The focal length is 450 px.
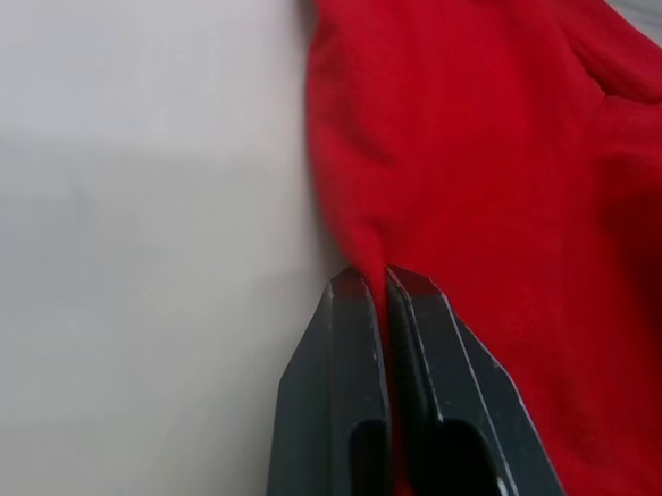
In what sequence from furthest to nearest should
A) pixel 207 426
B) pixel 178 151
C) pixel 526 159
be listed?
1. pixel 526 159
2. pixel 178 151
3. pixel 207 426

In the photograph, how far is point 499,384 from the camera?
0.206 feet

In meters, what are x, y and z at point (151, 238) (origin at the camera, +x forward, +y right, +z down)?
(0.097, -0.039, -0.002)

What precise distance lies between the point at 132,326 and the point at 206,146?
0.048m

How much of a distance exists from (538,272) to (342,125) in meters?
0.061

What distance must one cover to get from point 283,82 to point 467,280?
76 mm

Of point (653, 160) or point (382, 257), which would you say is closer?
point (382, 257)

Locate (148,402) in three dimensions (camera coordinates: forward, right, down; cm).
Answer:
(8.2, -3.4, 2.9)

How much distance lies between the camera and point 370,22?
0.132 meters

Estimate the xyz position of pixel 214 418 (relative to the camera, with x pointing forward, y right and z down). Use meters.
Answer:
(0.084, -0.022, 0.032)

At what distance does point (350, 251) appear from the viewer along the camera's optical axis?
0.299 ft

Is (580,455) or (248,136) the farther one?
(248,136)

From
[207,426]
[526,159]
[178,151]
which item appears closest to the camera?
[207,426]

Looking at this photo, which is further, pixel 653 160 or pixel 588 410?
pixel 653 160

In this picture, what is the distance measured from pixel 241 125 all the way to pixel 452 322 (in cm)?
7.7

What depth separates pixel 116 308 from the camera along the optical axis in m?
0.088

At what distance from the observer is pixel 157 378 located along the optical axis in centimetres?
8.4

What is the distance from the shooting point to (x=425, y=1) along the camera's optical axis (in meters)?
0.157

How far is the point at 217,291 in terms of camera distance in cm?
9.5

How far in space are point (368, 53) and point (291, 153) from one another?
36mm

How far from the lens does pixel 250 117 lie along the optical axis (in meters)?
0.119

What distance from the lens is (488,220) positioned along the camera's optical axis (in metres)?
0.118

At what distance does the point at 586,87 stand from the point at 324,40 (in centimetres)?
10.7
